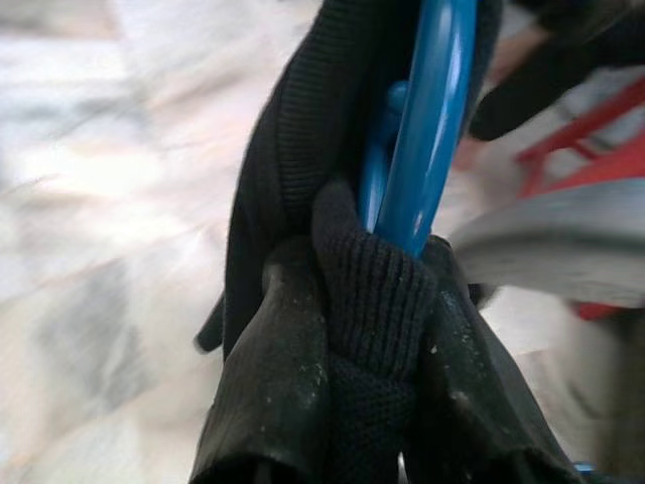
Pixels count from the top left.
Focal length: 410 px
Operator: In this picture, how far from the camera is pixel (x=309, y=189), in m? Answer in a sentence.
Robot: The camera sees pixel (x=309, y=189) at a depth of 0.090 m.
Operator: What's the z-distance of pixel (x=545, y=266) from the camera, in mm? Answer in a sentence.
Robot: Seen from the camera, pixel (x=545, y=266) lies at a depth of 344 mm.
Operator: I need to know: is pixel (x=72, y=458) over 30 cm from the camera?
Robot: Yes.
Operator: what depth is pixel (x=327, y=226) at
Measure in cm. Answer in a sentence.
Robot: Pixel (x=327, y=226) has a depth from the camera of 6.9 cm.
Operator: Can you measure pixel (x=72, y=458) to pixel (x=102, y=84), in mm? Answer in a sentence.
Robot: Taking depth into account, pixel (x=72, y=458) and pixel (x=102, y=84) are 718 mm apart.
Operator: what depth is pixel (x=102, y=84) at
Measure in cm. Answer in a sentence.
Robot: The camera is separated from pixel (x=102, y=84) by 85.2 cm.
